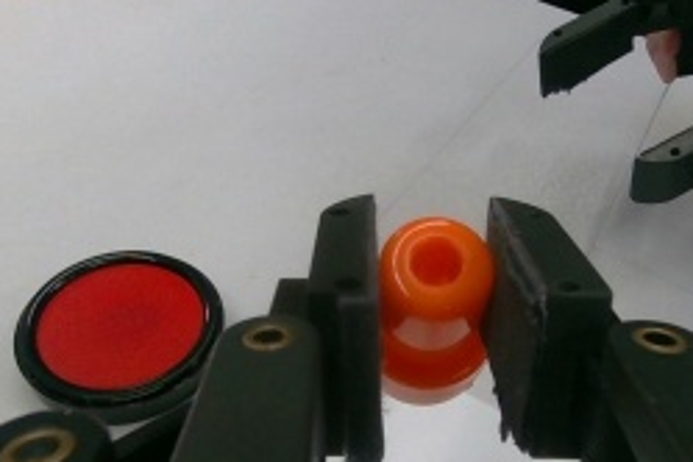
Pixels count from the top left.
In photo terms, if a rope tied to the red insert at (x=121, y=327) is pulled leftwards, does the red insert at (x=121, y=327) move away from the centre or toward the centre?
away from the centre
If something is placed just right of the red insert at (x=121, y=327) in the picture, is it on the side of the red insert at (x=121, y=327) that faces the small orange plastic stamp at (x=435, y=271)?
yes
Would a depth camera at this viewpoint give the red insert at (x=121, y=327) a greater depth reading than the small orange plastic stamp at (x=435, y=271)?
yes
